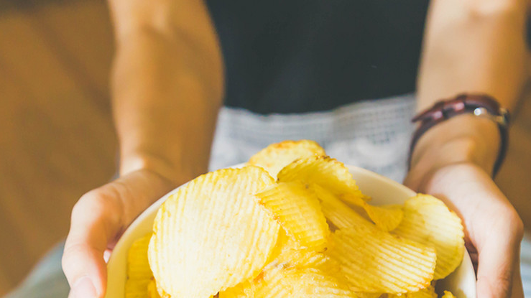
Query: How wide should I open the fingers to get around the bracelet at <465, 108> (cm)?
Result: ~6.4 cm
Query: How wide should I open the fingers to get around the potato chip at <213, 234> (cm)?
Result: ~5.4 cm
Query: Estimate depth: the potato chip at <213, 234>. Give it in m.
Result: ~0.373 m
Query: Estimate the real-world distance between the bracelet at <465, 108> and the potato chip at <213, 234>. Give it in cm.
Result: ~28.8 cm
